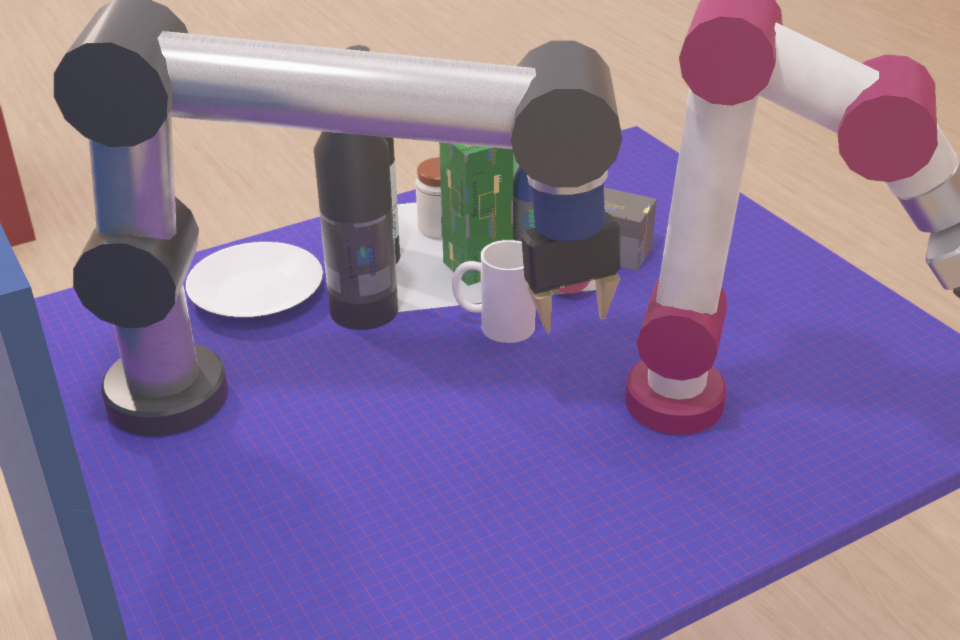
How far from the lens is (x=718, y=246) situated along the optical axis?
1.21m

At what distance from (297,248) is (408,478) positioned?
46.0cm

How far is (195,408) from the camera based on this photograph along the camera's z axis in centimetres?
133.2

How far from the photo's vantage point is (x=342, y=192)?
1.39 meters

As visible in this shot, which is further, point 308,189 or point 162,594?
point 308,189

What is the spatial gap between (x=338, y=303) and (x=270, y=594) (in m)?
0.44

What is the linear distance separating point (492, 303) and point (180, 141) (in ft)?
7.81

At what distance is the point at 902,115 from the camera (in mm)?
1048

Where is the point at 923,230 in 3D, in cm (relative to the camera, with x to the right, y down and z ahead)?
(42.2, -8.5, 113.5)

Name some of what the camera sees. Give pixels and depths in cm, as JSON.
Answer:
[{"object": "box", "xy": [474, 202], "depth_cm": 150.9}, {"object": "mug", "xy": [500, 293], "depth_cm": 143.3}]

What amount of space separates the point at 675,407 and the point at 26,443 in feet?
2.49

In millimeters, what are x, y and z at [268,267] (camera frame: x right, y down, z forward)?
(-285, -71, 1608)

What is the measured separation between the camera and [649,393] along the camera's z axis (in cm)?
133.5

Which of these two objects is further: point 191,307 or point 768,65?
point 191,307

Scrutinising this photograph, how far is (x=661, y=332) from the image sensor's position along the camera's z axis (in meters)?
1.26

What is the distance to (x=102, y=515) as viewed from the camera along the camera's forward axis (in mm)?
1236

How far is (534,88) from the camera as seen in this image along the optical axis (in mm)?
1131

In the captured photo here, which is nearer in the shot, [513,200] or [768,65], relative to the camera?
[768,65]
